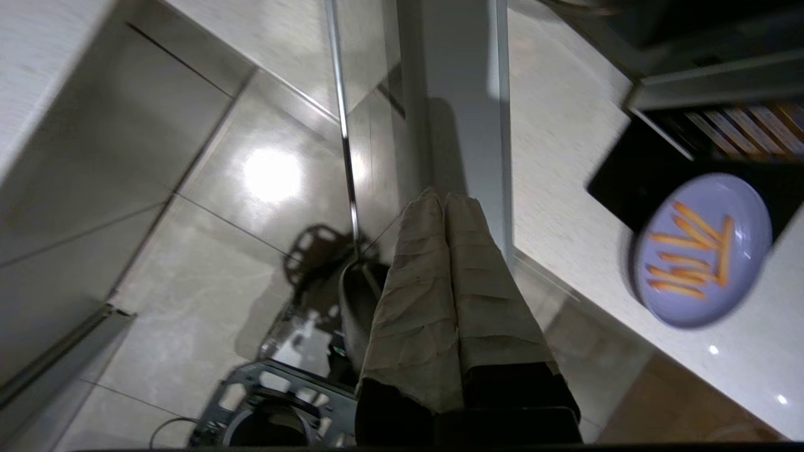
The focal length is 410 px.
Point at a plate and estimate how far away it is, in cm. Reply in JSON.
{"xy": [705, 239], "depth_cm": 52.6}
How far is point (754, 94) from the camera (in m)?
0.313
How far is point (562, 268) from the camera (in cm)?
49.6
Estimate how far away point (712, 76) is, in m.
0.349
